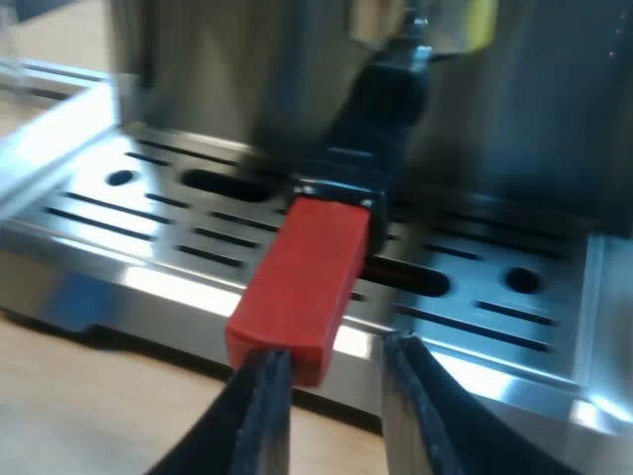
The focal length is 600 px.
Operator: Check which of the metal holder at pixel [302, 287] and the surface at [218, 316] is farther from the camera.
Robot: My answer is the surface at [218, 316].
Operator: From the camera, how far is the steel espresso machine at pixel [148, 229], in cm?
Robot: I'd say 30.0 cm.
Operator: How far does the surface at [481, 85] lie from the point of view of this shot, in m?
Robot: Close to 0.293 m.
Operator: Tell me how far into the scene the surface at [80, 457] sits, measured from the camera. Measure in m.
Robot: 0.263 m.
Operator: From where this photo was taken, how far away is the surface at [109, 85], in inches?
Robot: That's 17.6 in.
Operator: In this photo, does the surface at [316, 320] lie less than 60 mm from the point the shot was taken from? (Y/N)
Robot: N
